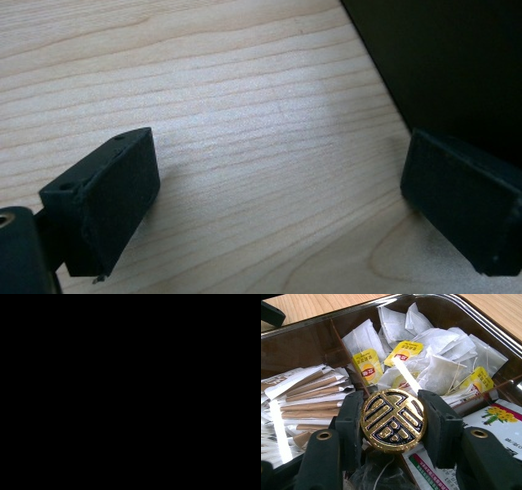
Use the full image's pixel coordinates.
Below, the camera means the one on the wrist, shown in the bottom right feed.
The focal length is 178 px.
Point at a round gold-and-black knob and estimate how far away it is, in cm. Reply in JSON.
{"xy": [392, 420], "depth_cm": 8.6}
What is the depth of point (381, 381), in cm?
13.7
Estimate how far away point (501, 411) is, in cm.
14.2
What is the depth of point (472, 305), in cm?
16.4
